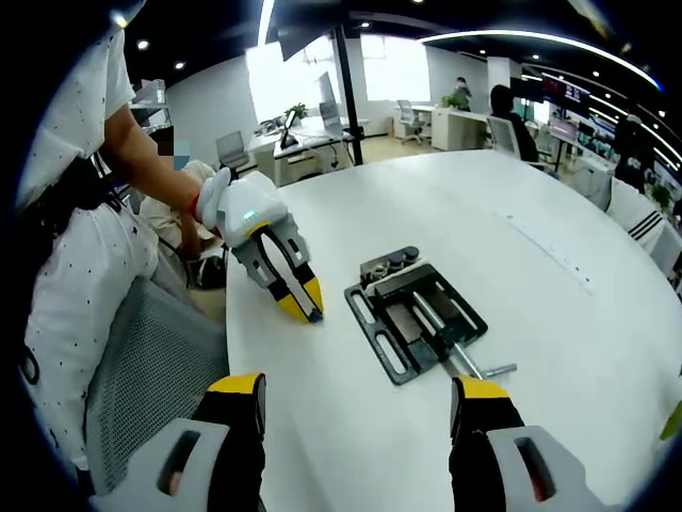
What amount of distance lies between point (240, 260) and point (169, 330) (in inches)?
5.37

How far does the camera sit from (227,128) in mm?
2976

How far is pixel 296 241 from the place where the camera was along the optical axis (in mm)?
266

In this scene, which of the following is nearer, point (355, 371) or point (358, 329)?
point (355, 371)

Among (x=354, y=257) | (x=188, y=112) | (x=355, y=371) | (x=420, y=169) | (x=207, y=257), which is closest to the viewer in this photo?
(x=355, y=371)

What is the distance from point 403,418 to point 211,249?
914mm

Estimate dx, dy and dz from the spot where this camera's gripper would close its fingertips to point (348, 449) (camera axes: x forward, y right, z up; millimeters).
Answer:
(46, -6, -114)

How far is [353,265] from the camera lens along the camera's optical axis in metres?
0.36

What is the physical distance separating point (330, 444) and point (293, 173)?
282.2 centimetres

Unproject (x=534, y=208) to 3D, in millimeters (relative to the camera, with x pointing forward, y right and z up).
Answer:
(439, 486, 166)

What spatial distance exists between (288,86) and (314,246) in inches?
164.73

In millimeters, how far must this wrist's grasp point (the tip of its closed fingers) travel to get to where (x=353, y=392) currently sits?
115

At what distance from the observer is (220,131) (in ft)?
9.68

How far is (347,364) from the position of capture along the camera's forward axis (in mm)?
243

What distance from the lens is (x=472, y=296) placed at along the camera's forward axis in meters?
0.29

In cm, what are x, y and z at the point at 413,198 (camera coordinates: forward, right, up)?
(50.4, 14.8, 17.0)

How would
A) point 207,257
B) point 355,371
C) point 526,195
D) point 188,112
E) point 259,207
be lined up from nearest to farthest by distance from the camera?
point 259,207 < point 355,371 < point 526,195 < point 207,257 < point 188,112

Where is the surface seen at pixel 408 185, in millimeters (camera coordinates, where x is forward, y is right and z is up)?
(563, 154, 230)

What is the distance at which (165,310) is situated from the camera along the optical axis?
217 mm

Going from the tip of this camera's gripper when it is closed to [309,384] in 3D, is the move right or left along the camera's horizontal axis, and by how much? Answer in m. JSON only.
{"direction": "left", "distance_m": 0.051}

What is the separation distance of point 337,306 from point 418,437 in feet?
0.64

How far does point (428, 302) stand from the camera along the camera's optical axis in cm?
25.2

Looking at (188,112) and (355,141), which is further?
(188,112)

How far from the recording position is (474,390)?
109mm

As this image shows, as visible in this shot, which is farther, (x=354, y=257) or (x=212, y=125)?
(x=212, y=125)

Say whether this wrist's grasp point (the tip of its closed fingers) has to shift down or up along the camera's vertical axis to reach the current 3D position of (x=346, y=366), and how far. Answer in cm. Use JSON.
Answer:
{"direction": "down", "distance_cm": 4.7}

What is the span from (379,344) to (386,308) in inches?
1.65
